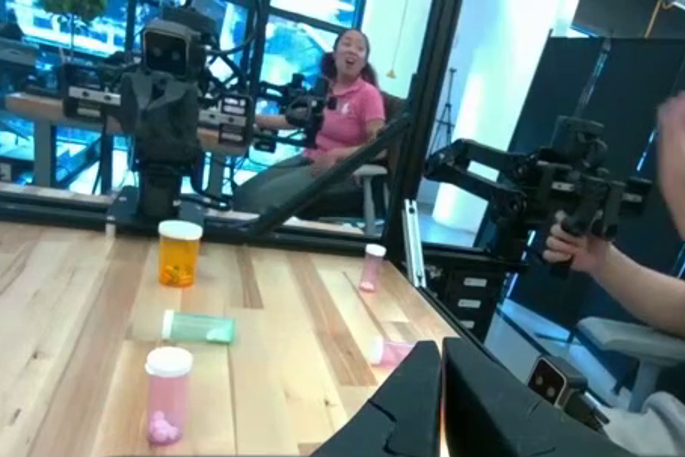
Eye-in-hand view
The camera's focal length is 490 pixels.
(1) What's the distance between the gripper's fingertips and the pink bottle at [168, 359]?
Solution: roughly 26 cm
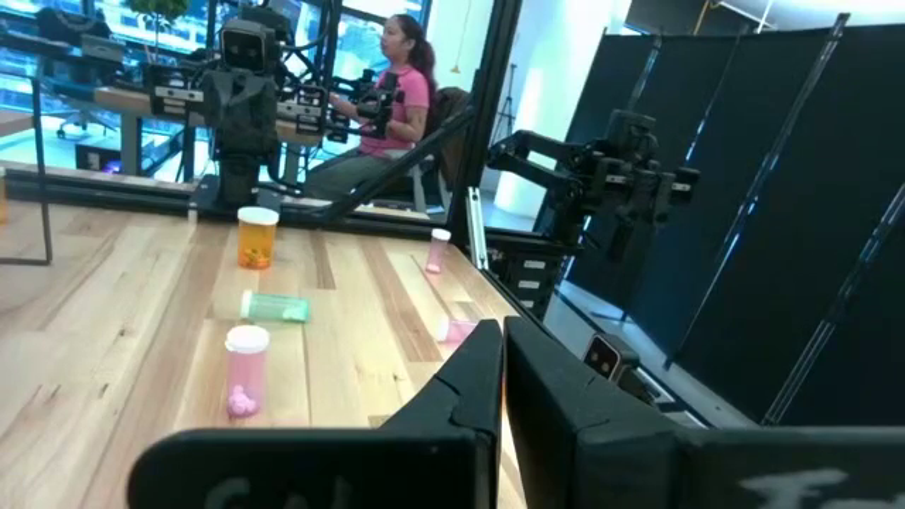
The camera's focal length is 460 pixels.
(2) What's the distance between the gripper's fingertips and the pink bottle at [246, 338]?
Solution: roughly 26 cm
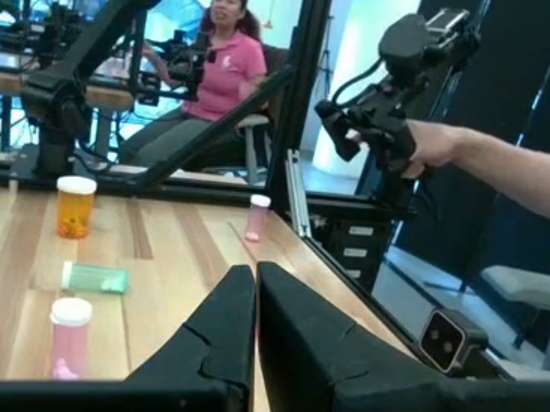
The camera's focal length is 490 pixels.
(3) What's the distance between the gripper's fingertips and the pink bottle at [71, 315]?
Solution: roughly 25 cm
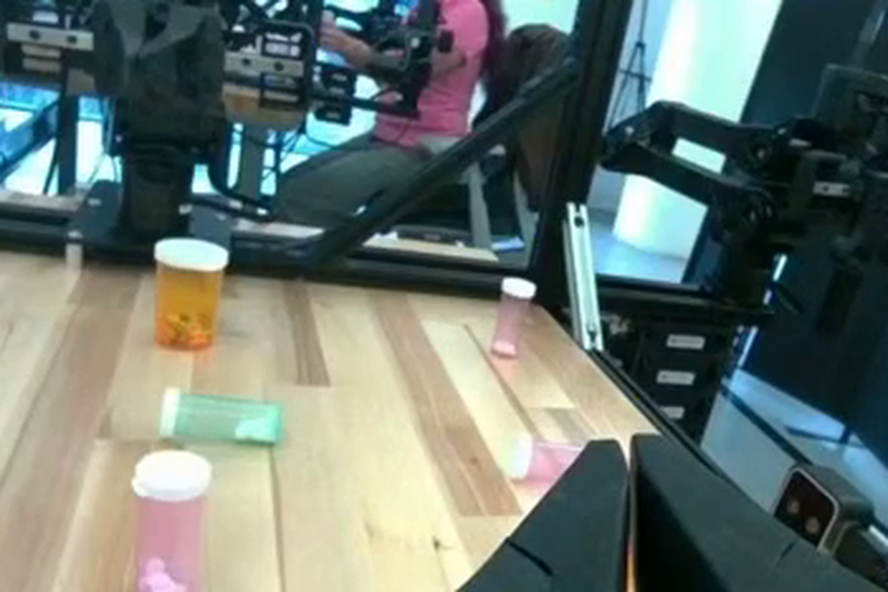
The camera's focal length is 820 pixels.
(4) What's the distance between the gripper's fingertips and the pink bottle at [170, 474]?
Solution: roughly 26 cm
